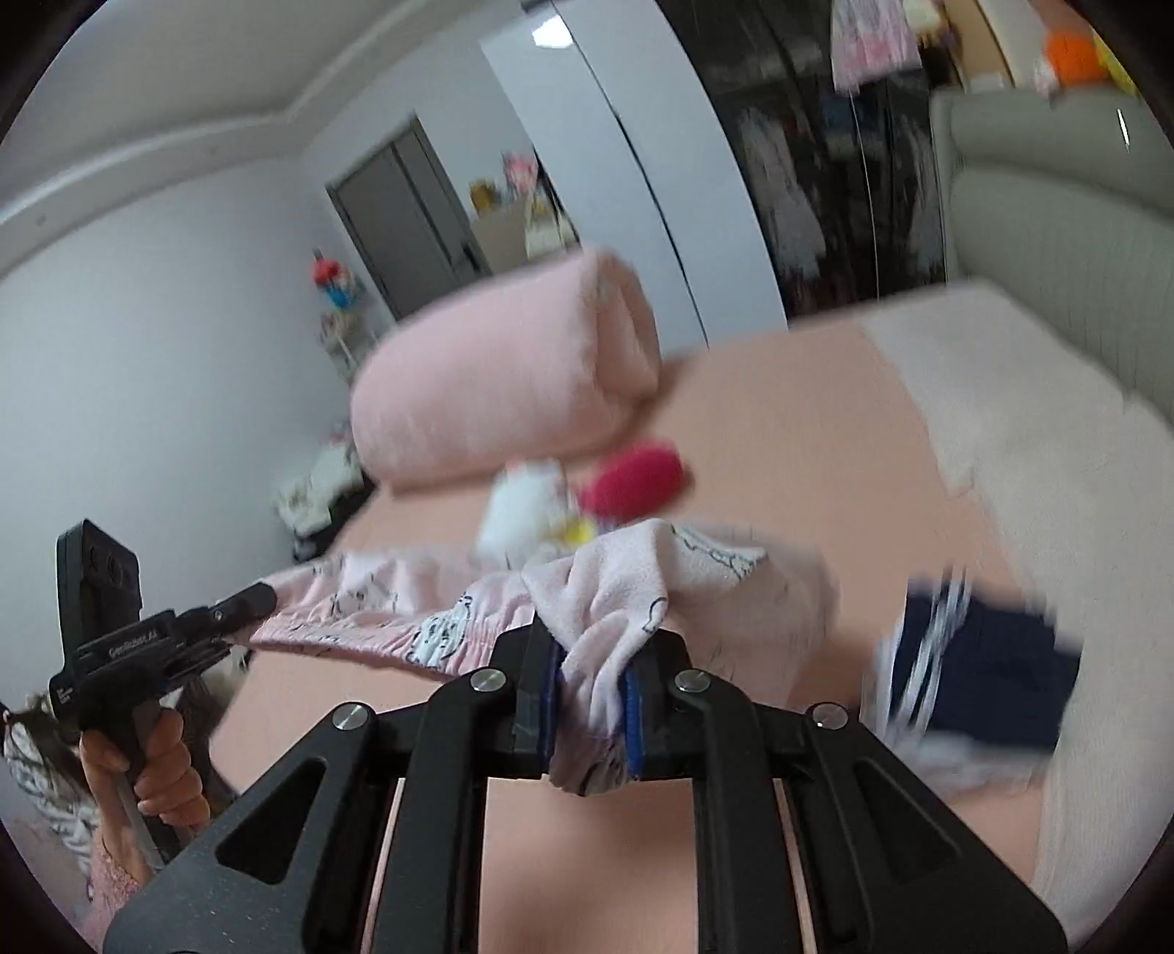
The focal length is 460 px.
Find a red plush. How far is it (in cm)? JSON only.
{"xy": [642, 478], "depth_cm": 73.4}
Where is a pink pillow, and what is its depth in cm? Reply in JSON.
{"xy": [536, 362], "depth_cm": 86.7}
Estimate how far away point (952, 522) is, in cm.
47.8
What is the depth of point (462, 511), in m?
1.04
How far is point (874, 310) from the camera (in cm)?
97.4
